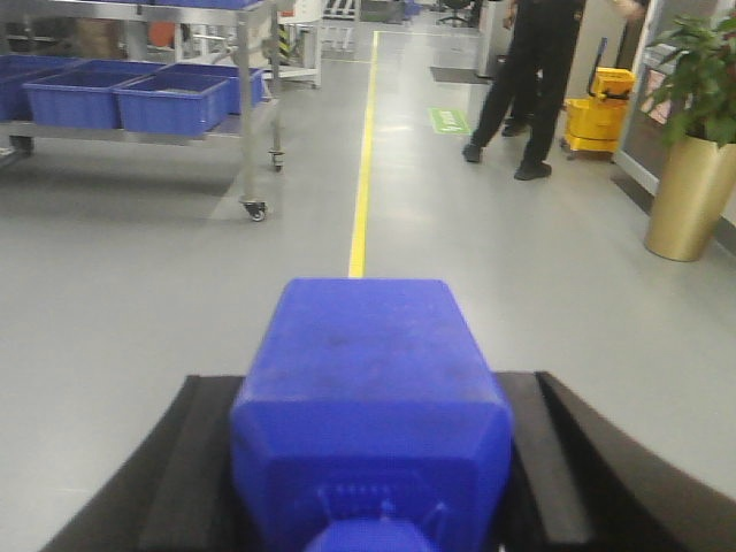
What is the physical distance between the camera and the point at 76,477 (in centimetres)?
126.6

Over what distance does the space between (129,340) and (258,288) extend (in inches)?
18.04

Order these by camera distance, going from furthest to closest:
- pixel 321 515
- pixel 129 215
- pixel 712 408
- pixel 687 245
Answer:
pixel 129 215, pixel 687 245, pixel 712 408, pixel 321 515

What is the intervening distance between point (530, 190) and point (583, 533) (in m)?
3.005

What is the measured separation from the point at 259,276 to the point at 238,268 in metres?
0.098

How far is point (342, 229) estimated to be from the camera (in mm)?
2453

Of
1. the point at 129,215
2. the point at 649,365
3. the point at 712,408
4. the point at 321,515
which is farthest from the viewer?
the point at 129,215

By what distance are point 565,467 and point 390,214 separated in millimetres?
2532

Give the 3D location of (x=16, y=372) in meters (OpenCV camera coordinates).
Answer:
(-0.959, 0.319, 1.563)

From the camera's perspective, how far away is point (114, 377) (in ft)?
5.112

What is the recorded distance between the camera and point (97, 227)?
235.2cm

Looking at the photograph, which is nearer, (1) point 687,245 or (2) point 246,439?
(2) point 246,439

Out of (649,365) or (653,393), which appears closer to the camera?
(653,393)

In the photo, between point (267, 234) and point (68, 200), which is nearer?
point (267, 234)

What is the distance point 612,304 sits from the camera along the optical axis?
2021 mm

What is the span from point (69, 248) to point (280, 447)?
238.0 centimetres

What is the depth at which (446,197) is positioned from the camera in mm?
2820

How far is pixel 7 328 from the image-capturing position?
173.1 centimetres

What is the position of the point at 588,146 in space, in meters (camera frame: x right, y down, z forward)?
(1.307, -0.650, 3.423)

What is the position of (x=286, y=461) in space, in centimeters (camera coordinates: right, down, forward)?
(-1.1, 2.8, 7.8)

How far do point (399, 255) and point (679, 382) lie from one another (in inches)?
41.08

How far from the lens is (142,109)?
221.5cm

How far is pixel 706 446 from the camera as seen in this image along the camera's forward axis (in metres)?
1.447
